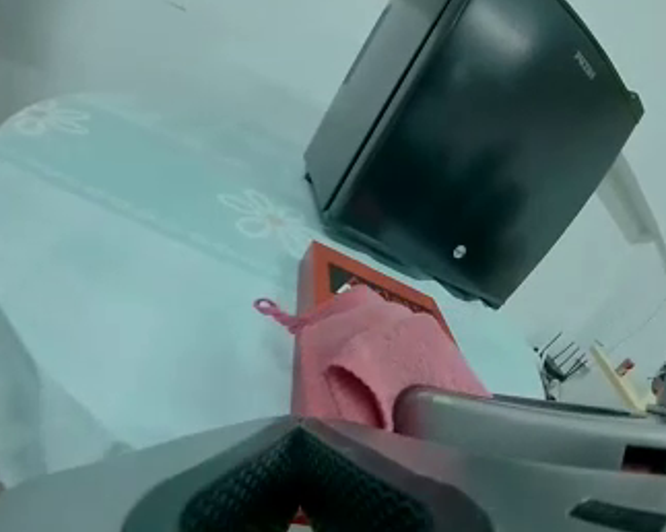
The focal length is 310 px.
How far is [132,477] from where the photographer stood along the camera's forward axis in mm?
56

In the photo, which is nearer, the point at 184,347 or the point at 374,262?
the point at 184,347

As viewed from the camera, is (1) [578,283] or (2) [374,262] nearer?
(2) [374,262]

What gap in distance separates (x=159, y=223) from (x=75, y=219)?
7.5 centimetres

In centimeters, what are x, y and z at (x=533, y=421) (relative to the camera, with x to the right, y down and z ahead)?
(5.6, 4.3, 7.5)

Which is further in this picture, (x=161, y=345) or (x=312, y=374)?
(x=161, y=345)

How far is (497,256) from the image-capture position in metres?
0.501

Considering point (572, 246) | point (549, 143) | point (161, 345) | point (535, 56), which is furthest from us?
point (572, 246)

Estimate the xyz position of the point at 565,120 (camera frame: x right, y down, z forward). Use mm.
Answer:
(346, -209, 381)

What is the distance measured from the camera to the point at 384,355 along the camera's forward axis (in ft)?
0.386

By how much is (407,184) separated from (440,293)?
19.3 centimetres

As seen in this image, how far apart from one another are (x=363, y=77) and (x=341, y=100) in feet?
0.290

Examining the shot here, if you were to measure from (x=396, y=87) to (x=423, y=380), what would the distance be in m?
0.368

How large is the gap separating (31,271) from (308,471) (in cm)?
20.1

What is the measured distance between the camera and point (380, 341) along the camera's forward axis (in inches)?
4.76

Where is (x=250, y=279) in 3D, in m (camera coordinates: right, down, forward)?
(-0.073, 0.012, 0.268)

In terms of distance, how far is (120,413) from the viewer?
0.125 m

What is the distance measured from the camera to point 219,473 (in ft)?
0.209

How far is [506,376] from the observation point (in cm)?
39.6

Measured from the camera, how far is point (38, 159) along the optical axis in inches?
8.72

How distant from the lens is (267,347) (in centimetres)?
21.6

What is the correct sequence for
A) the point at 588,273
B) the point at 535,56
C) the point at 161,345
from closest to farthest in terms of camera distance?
the point at 161,345 < the point at 535,56 < the point at 588,273

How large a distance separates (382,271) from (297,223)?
142mm
